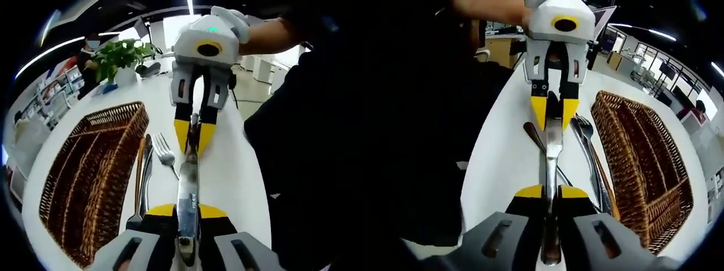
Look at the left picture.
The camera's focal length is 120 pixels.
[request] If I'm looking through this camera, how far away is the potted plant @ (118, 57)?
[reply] Approximately 40.3 centimeters
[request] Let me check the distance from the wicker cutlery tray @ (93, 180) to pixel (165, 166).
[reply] Approximately 15.2 centimeters
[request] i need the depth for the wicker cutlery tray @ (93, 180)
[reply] Approximately 17.3 centimeters
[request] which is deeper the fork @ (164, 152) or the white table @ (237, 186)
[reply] The fork
